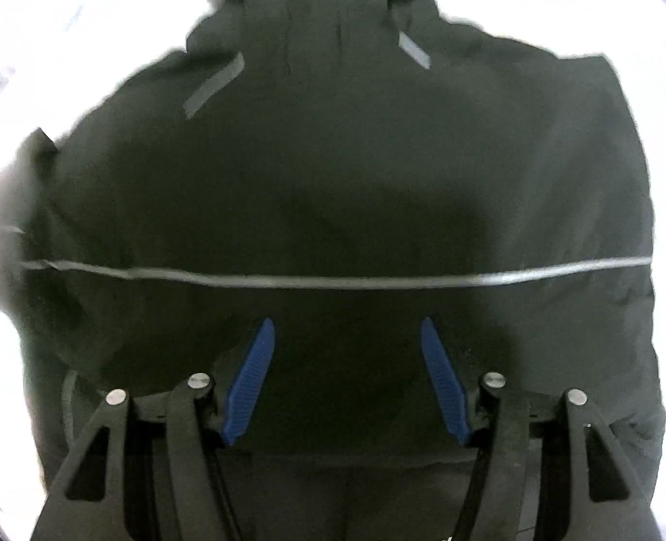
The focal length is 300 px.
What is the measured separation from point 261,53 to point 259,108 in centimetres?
5.2

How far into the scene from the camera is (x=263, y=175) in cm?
15.4

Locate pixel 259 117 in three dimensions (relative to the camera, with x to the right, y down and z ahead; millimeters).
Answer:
(-46, -92, 163)

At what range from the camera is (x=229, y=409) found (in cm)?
6.9

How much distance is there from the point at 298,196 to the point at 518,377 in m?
0.143

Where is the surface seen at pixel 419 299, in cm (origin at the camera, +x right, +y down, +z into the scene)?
(3.9, 1.3, 13.2)

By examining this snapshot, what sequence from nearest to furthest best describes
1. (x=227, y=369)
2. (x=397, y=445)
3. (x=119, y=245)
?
(x=227, y=369) → (x=397, y=445) → (x=119, y=245)

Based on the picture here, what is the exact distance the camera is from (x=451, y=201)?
5.47 inches

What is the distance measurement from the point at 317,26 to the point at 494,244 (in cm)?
19.1

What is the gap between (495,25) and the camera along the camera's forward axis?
178 millimetres

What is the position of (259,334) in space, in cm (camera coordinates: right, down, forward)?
(-2.6, 2.2, 10.1)

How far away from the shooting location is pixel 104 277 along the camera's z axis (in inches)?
6.14

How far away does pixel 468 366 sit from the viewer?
0.079m

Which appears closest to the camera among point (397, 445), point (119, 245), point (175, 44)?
point (397, 445)

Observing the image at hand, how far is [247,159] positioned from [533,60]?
0.737 feet

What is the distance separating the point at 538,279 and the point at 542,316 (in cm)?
1.9

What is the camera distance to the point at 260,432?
127mm

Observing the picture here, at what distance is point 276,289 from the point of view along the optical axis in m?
0.142

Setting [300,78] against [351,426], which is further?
[300,78]

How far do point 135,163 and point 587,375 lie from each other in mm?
310

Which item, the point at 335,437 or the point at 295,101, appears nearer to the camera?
the point at 335,437

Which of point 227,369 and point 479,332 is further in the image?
point 479,332

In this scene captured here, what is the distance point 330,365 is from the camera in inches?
5.09
